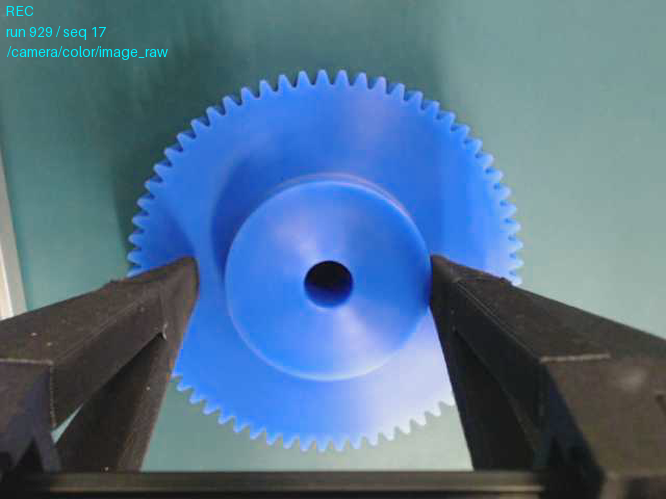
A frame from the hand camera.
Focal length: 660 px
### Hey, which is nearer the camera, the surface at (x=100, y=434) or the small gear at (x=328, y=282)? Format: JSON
{"answer": "surface at (x=100, y=434)"}

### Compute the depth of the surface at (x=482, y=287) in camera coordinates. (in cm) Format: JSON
{"answer_cm": 13.2}

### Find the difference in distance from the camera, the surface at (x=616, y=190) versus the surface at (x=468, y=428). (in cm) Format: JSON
{"answer_cm": 5.3}

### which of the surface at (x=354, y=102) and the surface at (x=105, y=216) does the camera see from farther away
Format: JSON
{"answer": "surface at (x=105, y=216)"}

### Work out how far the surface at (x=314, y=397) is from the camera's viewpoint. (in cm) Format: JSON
{"answer_cm": 16.8}

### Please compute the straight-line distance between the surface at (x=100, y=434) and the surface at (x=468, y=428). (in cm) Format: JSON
{"answer_cm": 7.2}

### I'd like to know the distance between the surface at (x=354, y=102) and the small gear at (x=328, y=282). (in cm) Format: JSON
{"answer_cm": 4.3}

